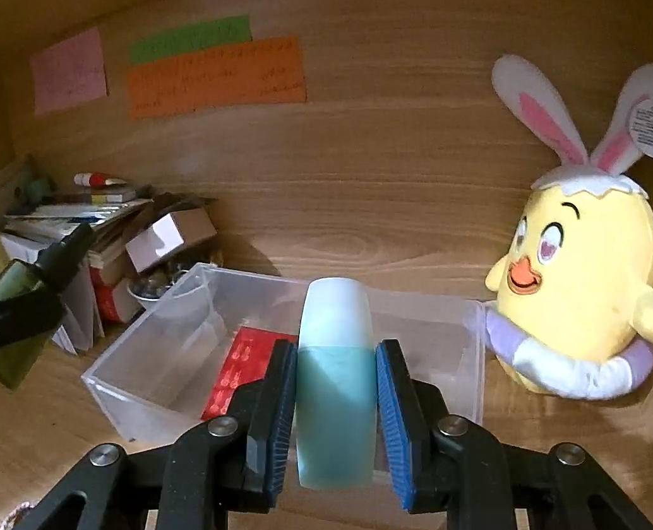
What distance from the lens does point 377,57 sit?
307mm

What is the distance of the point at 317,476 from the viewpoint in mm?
102

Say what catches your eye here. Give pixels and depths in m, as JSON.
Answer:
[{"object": "yellow bunny-eared plush", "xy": [585, 279], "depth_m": 0.216}, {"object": "white cap", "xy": [336, 314], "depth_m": 0.126}, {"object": "green bottle", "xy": [21, 359], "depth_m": 0.134}, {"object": "red packet", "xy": [244, 369], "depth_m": 0.311}]

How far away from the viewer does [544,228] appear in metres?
0.248

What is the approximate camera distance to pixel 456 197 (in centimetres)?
35.6

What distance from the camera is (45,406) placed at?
0.972 feet

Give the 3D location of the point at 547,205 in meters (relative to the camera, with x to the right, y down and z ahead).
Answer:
(0.161, -0.043, 0.250)

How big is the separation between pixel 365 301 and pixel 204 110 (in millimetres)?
319

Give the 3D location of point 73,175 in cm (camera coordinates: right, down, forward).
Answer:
(-34.3, -12.0, 43.8)

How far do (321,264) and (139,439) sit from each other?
0.848 feet

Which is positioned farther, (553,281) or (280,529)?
(553,281)

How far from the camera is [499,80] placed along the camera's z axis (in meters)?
0.282

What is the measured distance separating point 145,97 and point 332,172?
226mm

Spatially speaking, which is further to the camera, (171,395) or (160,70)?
(160,70)

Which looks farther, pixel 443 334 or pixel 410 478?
pixel 443 334

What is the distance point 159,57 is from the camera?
1.123 feet

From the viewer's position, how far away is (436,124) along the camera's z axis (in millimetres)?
326

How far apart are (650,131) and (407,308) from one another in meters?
0.245
